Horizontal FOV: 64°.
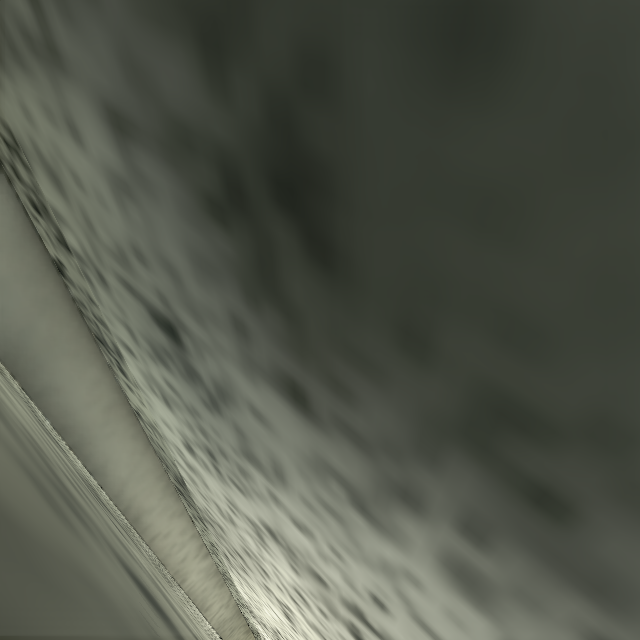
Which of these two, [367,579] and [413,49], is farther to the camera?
[367,579]

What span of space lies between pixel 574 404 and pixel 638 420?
0.01 metres

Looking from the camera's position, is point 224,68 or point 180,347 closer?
point 224,68

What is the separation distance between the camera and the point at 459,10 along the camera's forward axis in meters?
0.09

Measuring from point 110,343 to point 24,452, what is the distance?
1.702 feet

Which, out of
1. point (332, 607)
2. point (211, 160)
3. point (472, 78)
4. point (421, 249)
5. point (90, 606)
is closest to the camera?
point (90, 606)

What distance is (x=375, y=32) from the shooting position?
109 mm

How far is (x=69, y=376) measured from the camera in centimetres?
66.1

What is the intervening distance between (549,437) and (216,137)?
142 mm

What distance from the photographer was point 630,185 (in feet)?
0.29

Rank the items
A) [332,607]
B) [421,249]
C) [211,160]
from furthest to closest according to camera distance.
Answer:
[332,607]
[211,160]
[421,249]

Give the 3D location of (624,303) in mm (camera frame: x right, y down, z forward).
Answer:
(61, -3, 102)

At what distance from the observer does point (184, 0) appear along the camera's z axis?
0.15 metres

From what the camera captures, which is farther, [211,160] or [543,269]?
[211,160]

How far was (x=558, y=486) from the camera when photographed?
14.9cm

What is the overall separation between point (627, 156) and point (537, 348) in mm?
52

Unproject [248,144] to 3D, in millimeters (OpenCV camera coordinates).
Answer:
(-23, -57, 166)

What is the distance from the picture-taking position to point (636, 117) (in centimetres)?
8.3

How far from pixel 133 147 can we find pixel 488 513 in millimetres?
214

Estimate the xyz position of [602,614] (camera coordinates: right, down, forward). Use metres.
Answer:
(0.094, 0.098, 0.170)

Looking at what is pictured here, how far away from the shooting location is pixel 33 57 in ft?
0.85

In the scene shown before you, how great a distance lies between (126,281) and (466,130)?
32.2 cm

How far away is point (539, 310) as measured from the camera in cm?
11.9
